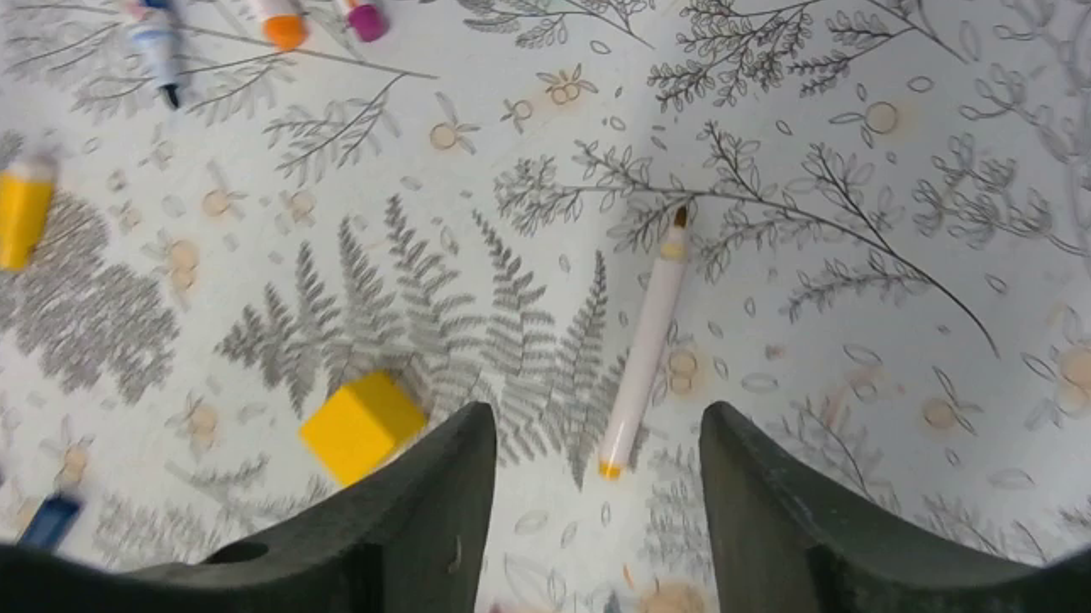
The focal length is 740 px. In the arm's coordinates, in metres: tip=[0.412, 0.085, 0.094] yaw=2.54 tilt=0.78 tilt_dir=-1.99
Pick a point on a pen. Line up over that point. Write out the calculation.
Pen: pixel (646, 344)
Where the gripper would land: (646, 356)
Error right in the image ~ 0.001 m
Error up in the image ~ 0.004 m
Image right, in the arm's axes = (cos(yaw), sin(yaw)) = (cos(2.54), sin(2.54)) = (-0.824, 0.566)
Image up, in the arm's axes = (-sin(yaw), cos(yaw)) = (-0.566, -0.824)
Move = error right * image right + error up * image up = 0.001 * (-0.824, 0.566) + 0.004 * (-0.566, -0.824) = (-0.003, -0.003) m
Goal = tip + move = (0.412, 0.085) + (-0.003, -0.003) = (0.409, 0.082) m
Distance to move = sqrt((-0.003)**2 + (-0.003)**2) = 0.004 m
Lined up already (within 0.02 m)? 0.004 < 0.02, so yes
